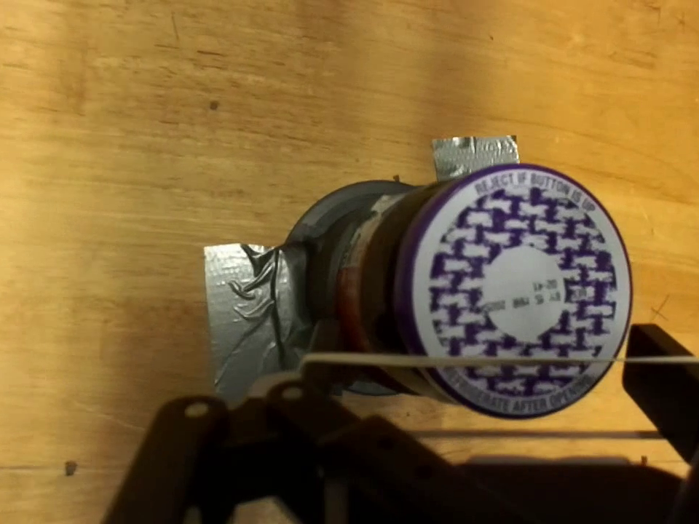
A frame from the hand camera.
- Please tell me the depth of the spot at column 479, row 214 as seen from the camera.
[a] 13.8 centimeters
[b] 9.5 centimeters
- [a] 13.8 centimeters
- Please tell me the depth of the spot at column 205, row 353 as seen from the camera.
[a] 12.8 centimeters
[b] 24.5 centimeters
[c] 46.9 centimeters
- [b] 24.5 centimeters
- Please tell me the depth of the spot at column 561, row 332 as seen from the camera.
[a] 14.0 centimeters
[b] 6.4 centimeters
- [a] 14.0 centimeters
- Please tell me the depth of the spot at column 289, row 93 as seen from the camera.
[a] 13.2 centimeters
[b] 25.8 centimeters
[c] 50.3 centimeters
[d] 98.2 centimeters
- [b] 25.8 centimeters
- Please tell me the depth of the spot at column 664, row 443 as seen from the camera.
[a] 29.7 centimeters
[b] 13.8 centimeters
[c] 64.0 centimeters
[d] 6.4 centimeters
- [a] 29.7 centimeters
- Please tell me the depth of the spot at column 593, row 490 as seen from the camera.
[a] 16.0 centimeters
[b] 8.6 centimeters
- [b] 8.6 centimeters
